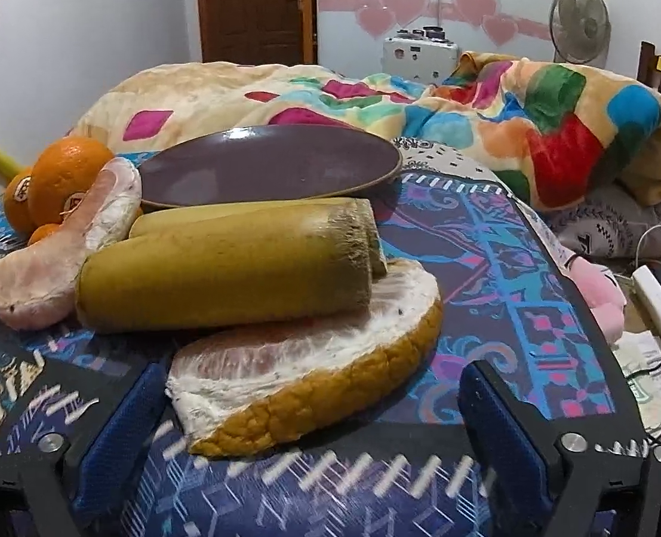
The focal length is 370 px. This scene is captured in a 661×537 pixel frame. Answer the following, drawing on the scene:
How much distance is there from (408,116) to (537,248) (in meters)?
0.43

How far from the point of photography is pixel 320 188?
0.23m

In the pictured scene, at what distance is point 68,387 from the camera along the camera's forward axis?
105mm

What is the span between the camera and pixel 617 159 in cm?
42.4

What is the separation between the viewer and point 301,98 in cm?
54.9

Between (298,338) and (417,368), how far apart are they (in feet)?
0.14

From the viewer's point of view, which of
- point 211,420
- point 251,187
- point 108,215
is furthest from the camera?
point 251,187

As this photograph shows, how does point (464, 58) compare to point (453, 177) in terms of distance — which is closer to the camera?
point (453, 177)

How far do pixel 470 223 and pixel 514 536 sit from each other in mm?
170

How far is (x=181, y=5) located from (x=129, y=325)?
2949 mm

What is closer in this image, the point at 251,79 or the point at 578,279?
the point at 578,279

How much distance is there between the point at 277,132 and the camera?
0.32 metres

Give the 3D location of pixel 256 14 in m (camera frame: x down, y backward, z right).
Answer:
(-1.834, -2.167, -0.510)

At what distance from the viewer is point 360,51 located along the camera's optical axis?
5.915 feet

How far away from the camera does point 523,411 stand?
3.06 inches

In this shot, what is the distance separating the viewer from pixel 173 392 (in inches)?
4.03

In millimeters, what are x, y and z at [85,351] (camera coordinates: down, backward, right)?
(33, -121, -97)

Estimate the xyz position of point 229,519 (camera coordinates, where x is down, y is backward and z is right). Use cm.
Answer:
(6.5, -7.7, -2.5)

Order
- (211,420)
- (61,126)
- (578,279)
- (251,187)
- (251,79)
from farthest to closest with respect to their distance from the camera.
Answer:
(61,126), (251,79), (578,279), (251,187), (211,420)

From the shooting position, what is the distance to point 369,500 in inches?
3.28

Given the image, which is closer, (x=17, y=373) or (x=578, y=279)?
(x=17, y=373)

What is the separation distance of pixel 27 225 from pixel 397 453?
25.9cm

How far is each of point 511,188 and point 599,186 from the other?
0.523 feet
